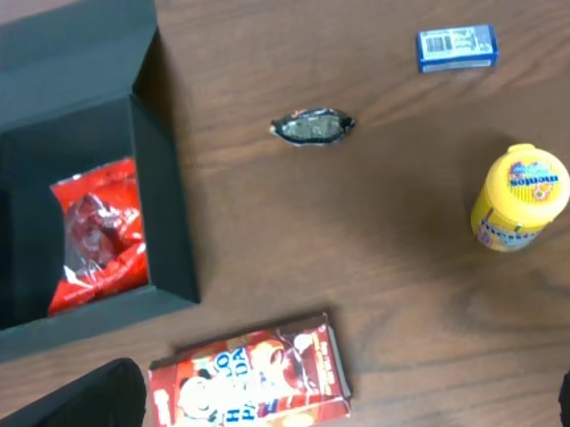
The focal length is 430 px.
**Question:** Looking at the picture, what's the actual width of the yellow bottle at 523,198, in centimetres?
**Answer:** 5.3

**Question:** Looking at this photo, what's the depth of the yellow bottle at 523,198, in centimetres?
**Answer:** 29.3

